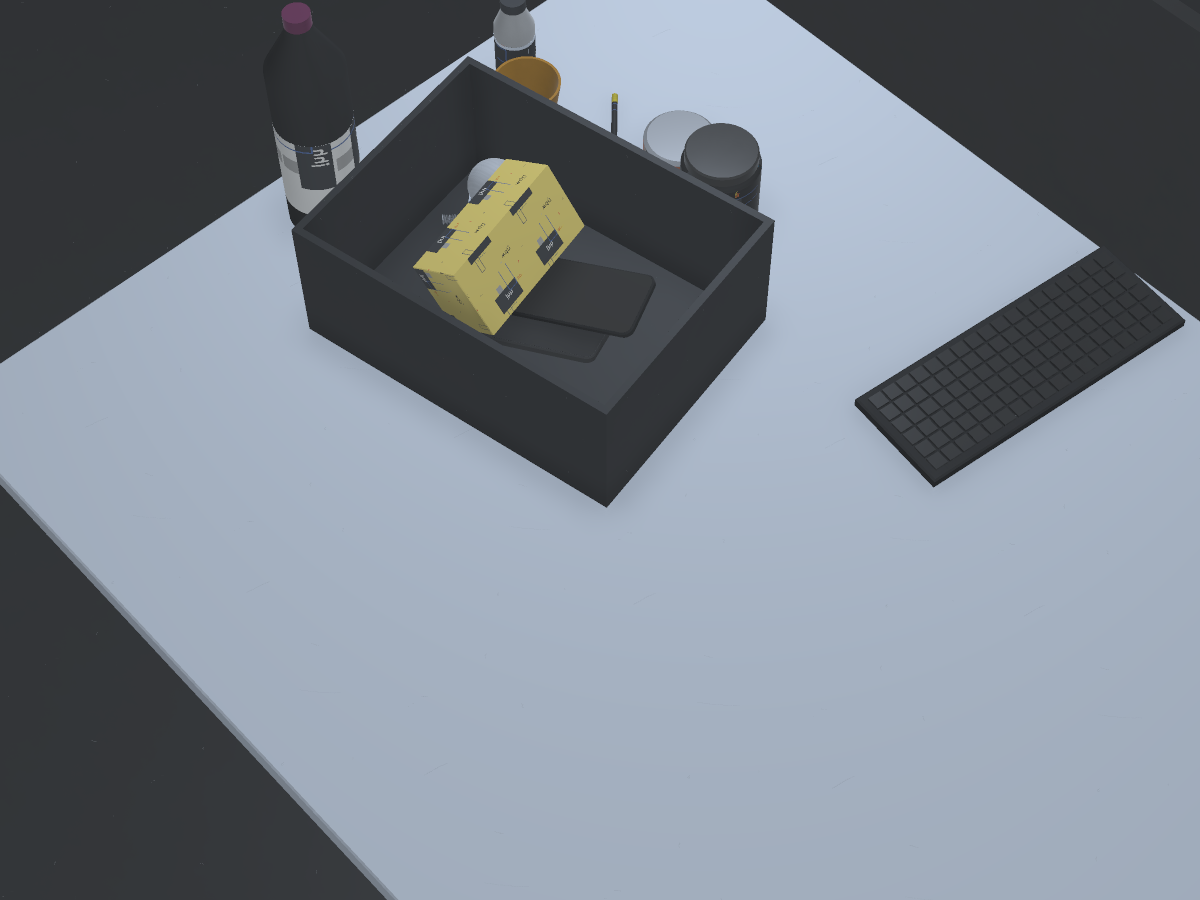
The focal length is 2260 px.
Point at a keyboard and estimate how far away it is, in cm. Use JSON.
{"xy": [1018, 365], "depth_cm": 242.6}
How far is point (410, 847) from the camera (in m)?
2.138
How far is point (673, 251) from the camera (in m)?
2.483
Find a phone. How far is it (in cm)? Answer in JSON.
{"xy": [589, 298], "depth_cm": 233.1}
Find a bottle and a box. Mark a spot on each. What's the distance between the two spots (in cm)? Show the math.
Bottle: pixel (309, 111), depth ≈ 237.4 cm
Box: pixel (500, 245), depth ≈ 228.4 cm
Offset across the image ≈ 25.3 cm
Depth offset = 237.4 - 228.4 = 9.0 cm
Straight-line distance = sqrt(offset across the image^2 + depth offset^2) = sqrt(25.3^2 + 9.0^2) = 26.9 cm
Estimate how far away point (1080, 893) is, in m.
2.110
